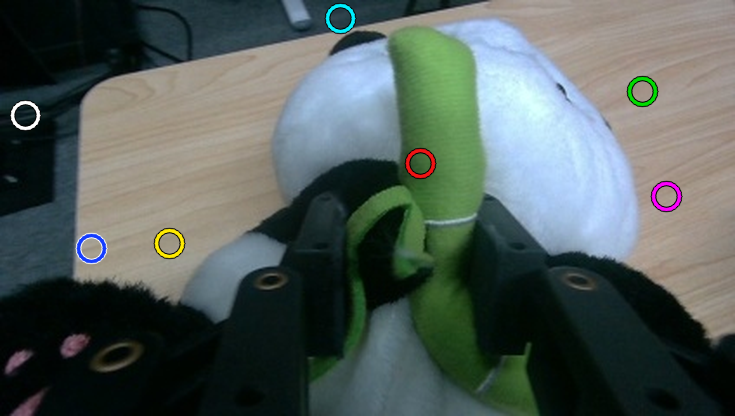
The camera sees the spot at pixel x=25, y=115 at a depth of 118.7 cm.
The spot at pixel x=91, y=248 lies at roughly 19.6 cm from the camera.
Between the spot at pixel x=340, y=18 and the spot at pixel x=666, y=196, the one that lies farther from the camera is the spot at pixel x=340, y=18.
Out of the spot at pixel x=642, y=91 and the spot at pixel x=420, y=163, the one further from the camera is the spot at pixel x=642, y=91.
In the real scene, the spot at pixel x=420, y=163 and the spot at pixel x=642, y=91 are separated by 26.5 cm, point to point.
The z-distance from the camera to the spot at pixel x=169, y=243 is 19.8 cm.
